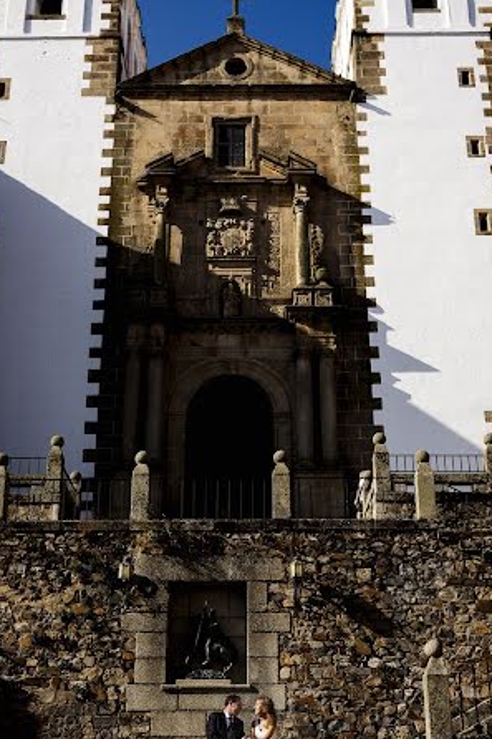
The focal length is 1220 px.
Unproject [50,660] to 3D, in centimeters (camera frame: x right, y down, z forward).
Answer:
(-242, 360, 1524)

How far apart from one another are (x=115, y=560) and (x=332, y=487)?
4.93 meters

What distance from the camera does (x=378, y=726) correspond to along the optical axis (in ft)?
48.9

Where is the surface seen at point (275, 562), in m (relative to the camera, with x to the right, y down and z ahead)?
(0.39, 2.51, 15.95)

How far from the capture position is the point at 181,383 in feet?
68.1

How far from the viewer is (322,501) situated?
19.6 meters

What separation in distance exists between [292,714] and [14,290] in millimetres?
9611

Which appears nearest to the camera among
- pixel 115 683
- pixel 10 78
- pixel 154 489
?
pixel 115 683

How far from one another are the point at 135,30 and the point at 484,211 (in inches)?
365

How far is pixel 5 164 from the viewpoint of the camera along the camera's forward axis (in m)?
22.4

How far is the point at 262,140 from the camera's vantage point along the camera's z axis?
74.8ft

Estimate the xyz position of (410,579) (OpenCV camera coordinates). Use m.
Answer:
(2.14, 2.73, 16.01)

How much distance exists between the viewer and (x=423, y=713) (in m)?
14.9

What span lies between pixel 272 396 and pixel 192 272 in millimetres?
2738

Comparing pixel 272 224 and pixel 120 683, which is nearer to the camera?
pixel 120 683

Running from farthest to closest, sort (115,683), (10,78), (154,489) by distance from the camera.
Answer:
(10,78) > (154,489) > (115,683)

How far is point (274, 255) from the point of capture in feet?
71.1

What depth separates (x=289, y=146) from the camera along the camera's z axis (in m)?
22.7

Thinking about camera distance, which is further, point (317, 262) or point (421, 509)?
point (317, 262)

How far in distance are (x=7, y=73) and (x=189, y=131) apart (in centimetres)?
378

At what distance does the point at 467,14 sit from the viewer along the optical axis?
24083 mm

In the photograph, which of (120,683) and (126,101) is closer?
(120,683)

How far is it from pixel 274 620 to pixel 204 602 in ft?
3.12
